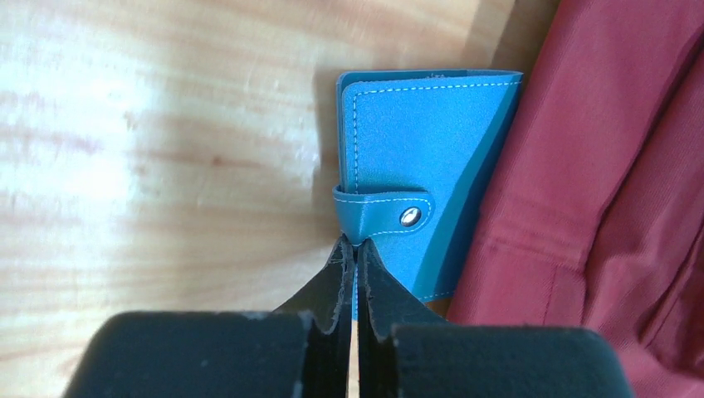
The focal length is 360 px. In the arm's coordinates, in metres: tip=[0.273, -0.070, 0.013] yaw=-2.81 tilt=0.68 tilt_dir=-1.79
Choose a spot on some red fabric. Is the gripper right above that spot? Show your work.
Red fabric: pixel (585, 259)
Spot straight below the gripper: (347, 235)
Gap right in the picture ≈ 0.098 m
Gap up in the picture ≈ -0.010 m
Picture right, in the arm's axes = (cos(yaw), sin(yaw)) = (cos(-2.81), sin(-2.81)) = (-0.946, -0.326)
Picture up, in the arm's axes = (-sin(yaw), cos(yaw)) = (0.326, -0.946)
Move = gap right × picture right + gap up × picture up = 0.098 × (-0.946, -0.326) + (-0.010) × (0.326, -0.946) = (-0.096, -0.022) m
New position = tip + move = (0.273, -0.070) + (-0.096, -0.022) = (0.177, -0.092) m
Distance to move = √((-0.096)² + (-0.022)²) = 0.098 m
Lined up (within 0.02 m)? 0.098 ≥ 0.02, so no
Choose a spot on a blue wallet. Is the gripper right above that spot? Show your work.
Blue wallet: pixel (423, 119)
Spot straight below the gripper: (347, 235)
Gap right in the picture ≈ 0.021 m
Gap up in the picture ≈ 0.052 m
Picture right, in the arm's axes = (cos(yaw), sin(yaw)) = (cos(-2.81), sin(-2.81)) = (-0.946, -0.326)
Picture up, in the arm's axes = (-sin(yaw), cos(yaw)) = (0.326, -0.946)
Move = gap right × picture right + gap up × picture up = 0.021 × (-0.946, -0.326) + 0.052 × (0.326, -0.946) = (-0.003, -0.056) m
New position = tip + move = (0.273, -0.070) + (-0.003, -0.056) = (0.270, -0.126) m
Distance to move = √((-0.003)² + (-0.056)²) = 0.056 m
Lined up (within 0.02 m)? 0.056 ≥ 0.02, so no
